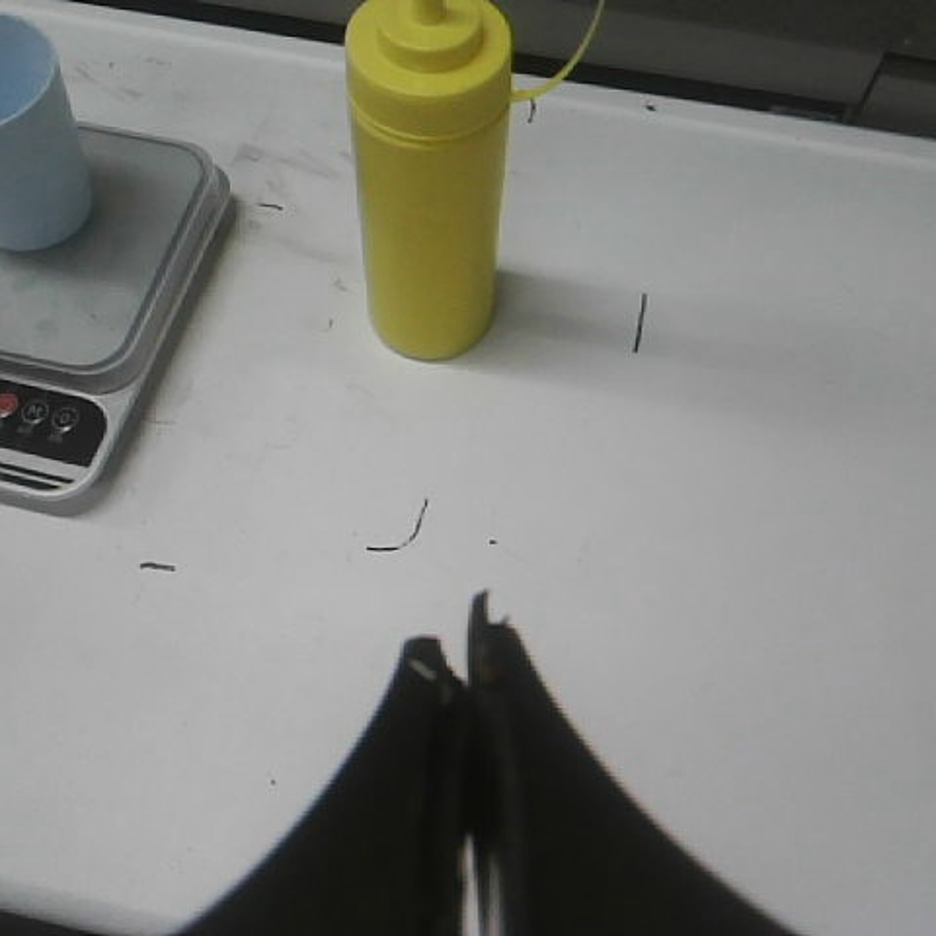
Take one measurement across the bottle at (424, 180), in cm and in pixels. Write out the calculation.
Real size: about 5.7 cm
Edge pixels: (357, 180), (502, 180)
Size in the image = 502 - 357 = 145 px
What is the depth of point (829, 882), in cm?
36.1
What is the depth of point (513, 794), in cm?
7.8
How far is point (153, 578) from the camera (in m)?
0.418
